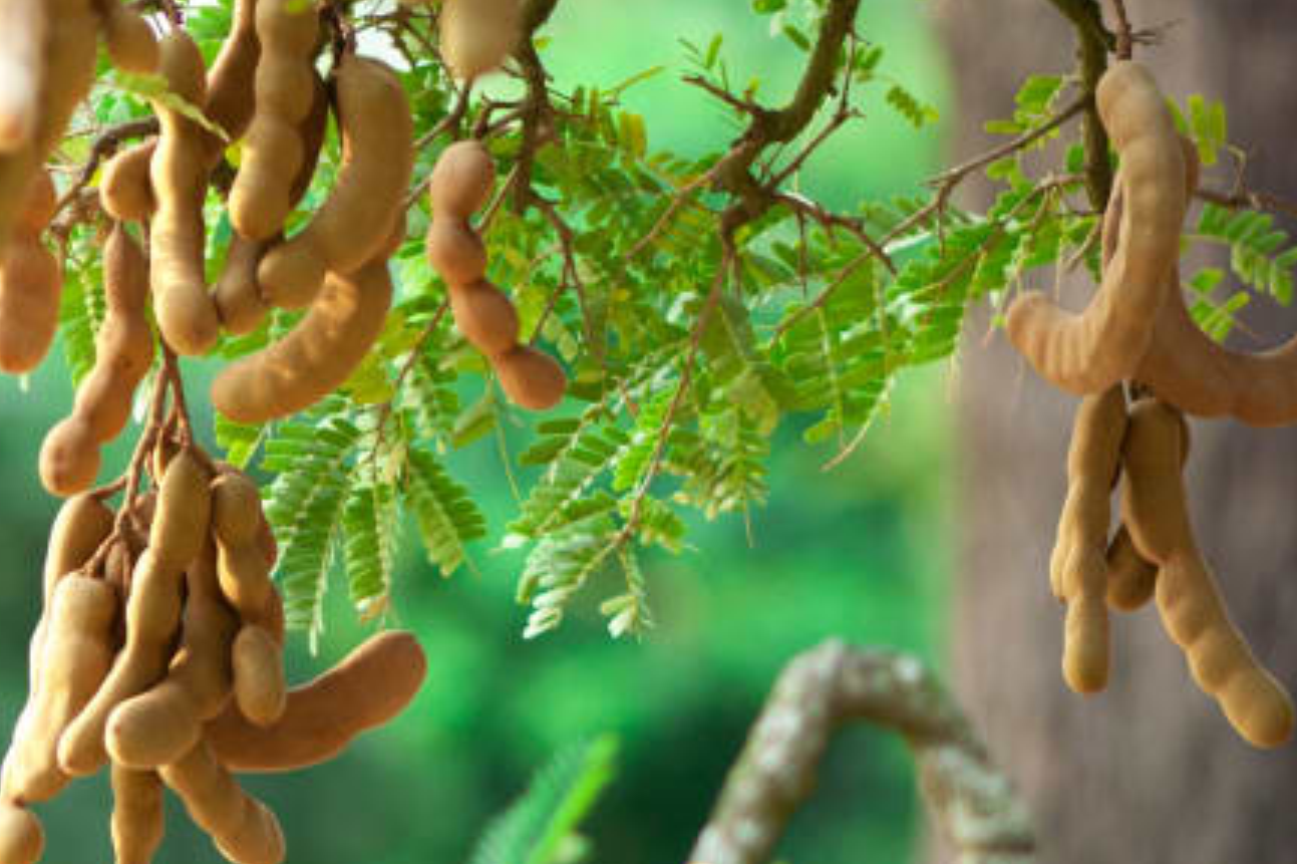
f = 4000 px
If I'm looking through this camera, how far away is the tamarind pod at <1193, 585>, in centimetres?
126.5
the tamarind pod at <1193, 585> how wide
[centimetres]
1.9
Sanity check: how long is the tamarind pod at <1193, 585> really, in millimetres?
114
